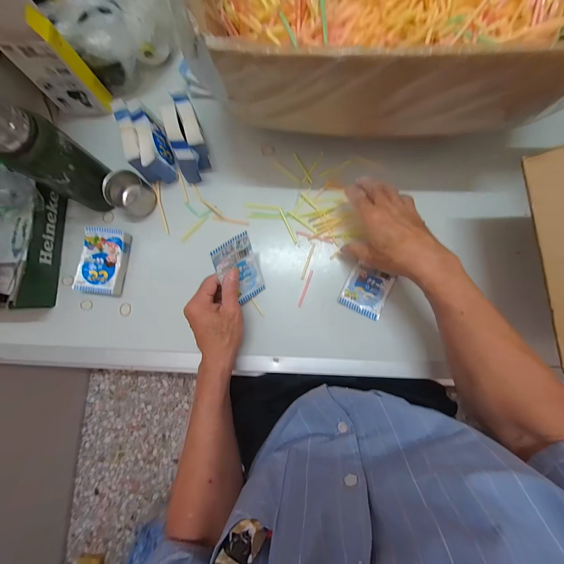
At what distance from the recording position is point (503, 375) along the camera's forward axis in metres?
0.281

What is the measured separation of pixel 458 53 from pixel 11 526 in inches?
37.69

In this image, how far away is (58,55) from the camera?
0.387 m

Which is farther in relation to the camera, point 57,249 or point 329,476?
point 57,249

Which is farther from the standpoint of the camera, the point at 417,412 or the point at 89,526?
the point at 89,526

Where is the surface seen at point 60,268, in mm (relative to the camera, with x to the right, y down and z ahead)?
(-380, -22, 466)

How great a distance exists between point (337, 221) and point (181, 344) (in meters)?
0.381

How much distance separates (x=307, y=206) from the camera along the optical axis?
451 millimetres

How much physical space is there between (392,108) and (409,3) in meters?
0.091

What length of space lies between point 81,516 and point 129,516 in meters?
0.188

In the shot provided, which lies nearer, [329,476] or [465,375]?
[329,476]

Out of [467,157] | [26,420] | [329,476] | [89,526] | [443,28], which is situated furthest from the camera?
[89,526]

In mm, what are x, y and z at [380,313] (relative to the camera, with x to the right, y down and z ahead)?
(159, 50, 435)

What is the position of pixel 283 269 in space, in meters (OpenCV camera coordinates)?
(0.003, -0.021, 0.448)

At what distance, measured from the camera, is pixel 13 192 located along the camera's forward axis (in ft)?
1.290

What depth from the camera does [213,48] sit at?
0.851ft

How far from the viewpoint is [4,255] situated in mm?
457

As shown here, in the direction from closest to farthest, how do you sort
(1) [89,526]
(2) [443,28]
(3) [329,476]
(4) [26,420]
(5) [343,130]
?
1. (3) [329,476]
2. (2) [443,28]
3. (5) [343,130]
4. (4) [26,420]
5. (1) [89,526]

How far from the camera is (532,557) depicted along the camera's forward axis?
0.493ft

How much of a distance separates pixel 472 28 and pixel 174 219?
1.471ft

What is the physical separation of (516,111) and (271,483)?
18.68 inches

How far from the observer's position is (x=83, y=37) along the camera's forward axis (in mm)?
408

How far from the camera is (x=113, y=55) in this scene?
434 mm
